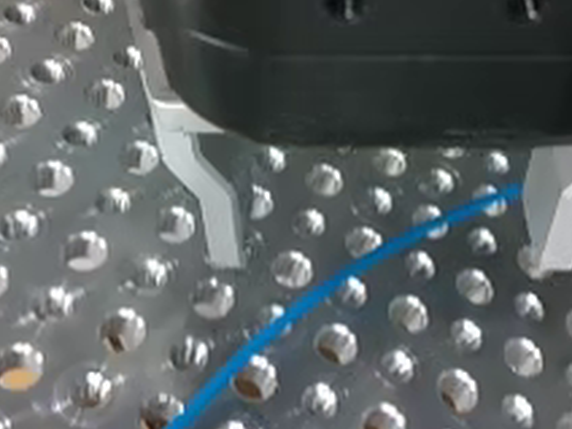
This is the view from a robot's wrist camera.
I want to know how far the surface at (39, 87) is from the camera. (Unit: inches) 7.7 in
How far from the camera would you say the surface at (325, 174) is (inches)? 8.0 in
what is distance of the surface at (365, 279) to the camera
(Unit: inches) 7.4 in
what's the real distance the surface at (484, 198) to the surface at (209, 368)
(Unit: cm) 8.5 cm
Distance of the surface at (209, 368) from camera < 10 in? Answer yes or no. Yes
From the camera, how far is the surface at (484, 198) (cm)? 20.8 cm
